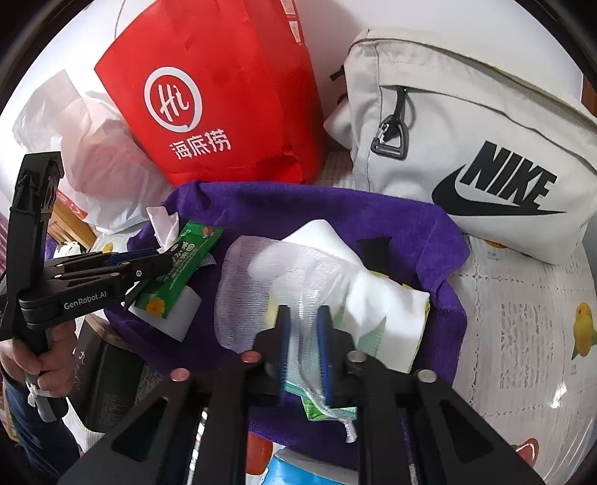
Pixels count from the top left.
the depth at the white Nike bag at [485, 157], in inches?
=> The white Nike bag at [485, 157] sits about 5 in away.
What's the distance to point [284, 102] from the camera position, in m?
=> Estimated at 0.17 m.
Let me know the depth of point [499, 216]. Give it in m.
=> Point [499, 216] sits about 0.14 m away.
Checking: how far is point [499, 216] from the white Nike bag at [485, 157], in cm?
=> I'd say 5 cm.
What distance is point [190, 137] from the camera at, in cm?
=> Maybe 21 cm.
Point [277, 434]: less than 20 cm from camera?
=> yes
